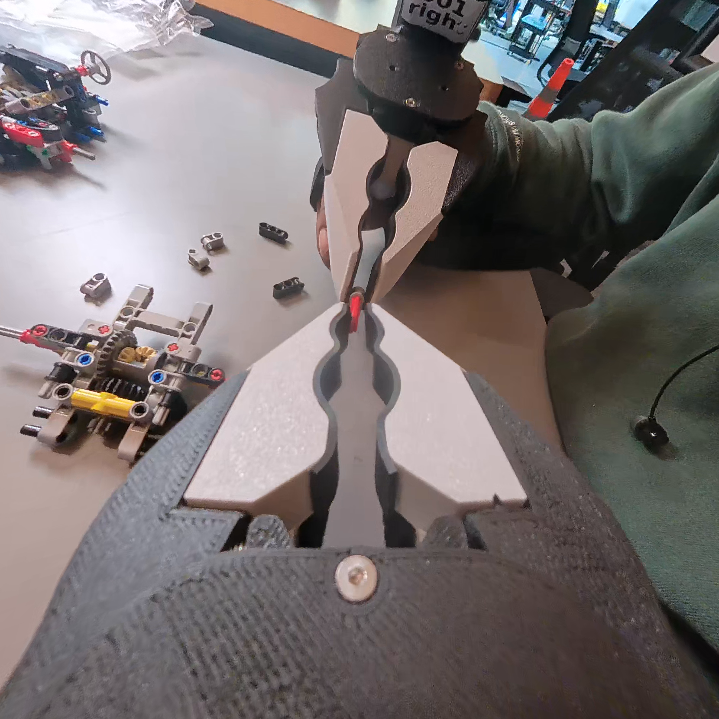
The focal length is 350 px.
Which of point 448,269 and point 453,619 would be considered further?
point 448,269

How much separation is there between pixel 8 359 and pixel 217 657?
206 mm

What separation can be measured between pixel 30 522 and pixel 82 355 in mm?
68

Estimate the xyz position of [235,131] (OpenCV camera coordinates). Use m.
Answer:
(-0.132, -0.246, 0.359)

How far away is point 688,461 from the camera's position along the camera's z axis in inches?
6.80

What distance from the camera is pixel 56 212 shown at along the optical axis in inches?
9.20

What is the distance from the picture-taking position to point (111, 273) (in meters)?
0.218

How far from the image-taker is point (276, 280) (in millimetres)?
251

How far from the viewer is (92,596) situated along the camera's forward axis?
0.175ft

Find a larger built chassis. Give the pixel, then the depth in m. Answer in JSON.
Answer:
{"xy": [20, 112], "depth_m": 0.239}

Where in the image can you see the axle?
(352,317)

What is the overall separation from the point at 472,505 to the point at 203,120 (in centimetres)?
44.3

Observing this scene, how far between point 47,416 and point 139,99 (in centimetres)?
36.2

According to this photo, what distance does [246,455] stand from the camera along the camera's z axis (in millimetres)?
74

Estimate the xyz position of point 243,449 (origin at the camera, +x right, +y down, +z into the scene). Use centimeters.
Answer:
(-2.5, 1.9, 7.5)

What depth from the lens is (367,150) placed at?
17.3 centimetres

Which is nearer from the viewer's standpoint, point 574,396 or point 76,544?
point 76,544

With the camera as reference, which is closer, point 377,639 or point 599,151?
point 377,639

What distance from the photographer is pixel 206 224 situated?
0.265 meters
